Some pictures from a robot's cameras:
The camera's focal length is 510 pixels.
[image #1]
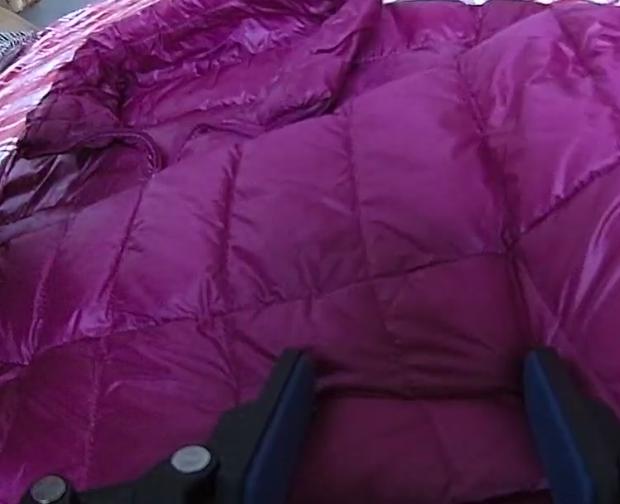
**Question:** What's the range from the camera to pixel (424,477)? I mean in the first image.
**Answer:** 103mm

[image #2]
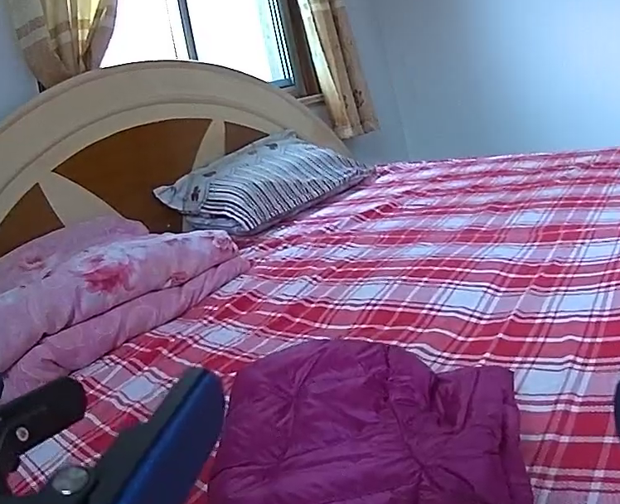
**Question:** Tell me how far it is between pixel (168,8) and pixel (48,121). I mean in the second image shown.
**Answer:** 705mm

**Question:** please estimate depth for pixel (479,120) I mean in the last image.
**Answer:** 2289mm

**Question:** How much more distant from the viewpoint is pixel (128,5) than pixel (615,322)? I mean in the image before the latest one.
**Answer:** 770mm

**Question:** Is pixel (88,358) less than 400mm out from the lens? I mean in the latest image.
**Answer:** No

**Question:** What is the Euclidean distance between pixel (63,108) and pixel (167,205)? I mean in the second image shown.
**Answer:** 428mm

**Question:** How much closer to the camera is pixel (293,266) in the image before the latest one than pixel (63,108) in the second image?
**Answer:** 1044mm

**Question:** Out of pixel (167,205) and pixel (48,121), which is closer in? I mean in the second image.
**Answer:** Pixel (48,121)

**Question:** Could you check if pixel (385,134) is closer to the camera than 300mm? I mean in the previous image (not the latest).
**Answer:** Yes

